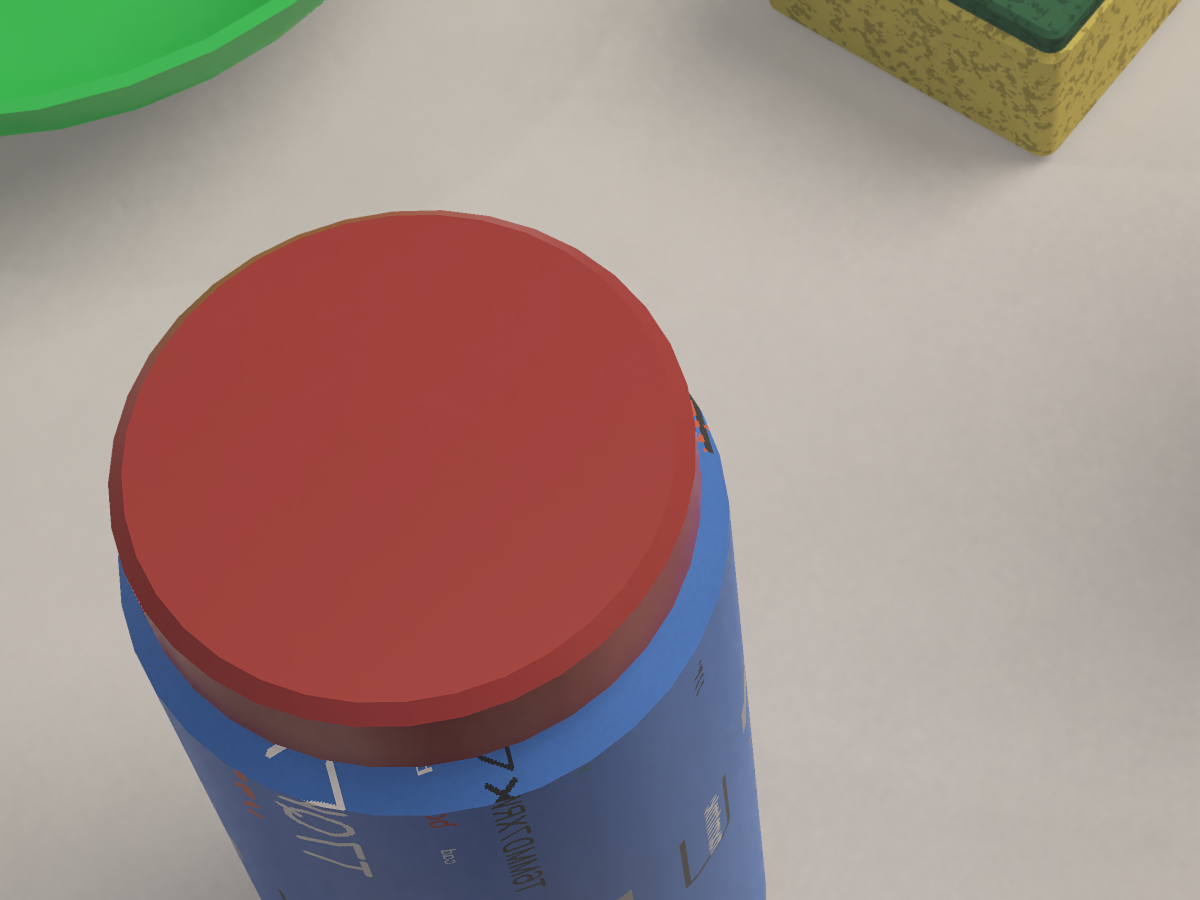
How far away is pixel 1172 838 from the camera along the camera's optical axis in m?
0.47

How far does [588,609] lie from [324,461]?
0.119 ft

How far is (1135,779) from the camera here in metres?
0.47

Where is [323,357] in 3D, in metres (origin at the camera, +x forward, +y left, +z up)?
(0.342, 0.032, 0.011)

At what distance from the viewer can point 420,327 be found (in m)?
0.34

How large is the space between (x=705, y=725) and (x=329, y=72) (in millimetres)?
229

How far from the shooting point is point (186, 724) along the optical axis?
1.123 feet

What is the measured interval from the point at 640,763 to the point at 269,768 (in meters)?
0.04

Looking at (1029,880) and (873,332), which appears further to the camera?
(873,332)

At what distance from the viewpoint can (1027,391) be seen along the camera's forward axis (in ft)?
1.67

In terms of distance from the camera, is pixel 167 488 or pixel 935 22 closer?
pixel 167 488

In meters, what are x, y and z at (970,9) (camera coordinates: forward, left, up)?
(0.507, -0.064, 0.076)

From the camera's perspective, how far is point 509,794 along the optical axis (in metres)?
0.34

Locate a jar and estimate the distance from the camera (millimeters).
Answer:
(440, 574), 327 millimeters

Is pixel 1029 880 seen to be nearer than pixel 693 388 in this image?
Yes

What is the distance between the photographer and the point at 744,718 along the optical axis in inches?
15.31

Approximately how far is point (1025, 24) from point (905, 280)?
50mm

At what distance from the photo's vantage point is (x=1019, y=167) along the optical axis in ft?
1.74
